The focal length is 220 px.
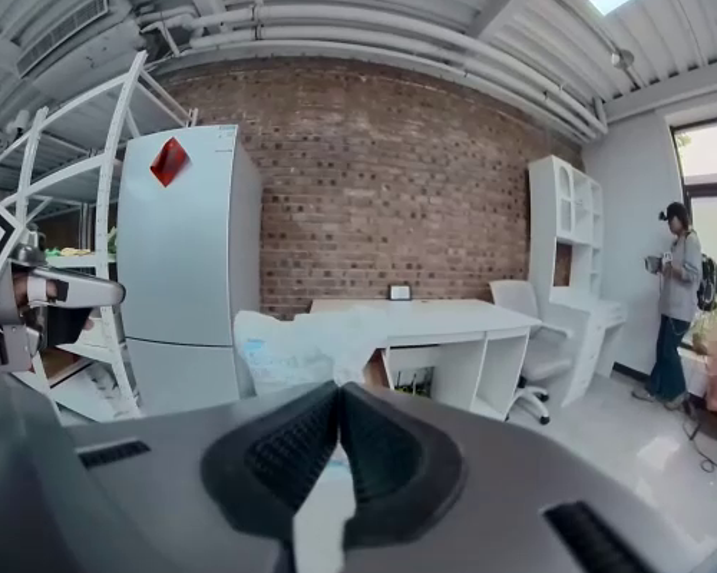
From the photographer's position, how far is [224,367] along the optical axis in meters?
0.740

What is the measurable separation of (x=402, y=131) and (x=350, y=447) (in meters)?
1.744

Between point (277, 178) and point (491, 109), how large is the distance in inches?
77.06

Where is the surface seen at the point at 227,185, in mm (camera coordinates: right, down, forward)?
(-462, -358, 641)

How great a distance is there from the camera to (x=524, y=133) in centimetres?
154.5

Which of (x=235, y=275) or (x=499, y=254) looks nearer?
(x=235, y=275)

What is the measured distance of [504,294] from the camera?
4.887 feet

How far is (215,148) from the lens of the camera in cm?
60.6

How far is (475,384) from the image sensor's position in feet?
3.476

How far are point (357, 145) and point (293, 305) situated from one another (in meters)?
1.163

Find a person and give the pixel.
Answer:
(676, 302)

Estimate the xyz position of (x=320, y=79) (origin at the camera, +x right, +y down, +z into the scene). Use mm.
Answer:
(-250, -1479, 1157)

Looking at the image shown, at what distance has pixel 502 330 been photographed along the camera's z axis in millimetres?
1002

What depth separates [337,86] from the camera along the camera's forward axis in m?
1.190

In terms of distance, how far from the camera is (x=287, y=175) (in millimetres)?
1236

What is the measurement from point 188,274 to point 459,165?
1.842 metres

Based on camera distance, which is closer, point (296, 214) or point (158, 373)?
point (158, 373)

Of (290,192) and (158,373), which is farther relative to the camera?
(290,192)

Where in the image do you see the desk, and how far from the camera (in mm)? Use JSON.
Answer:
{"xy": [456, 324], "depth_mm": 1014}
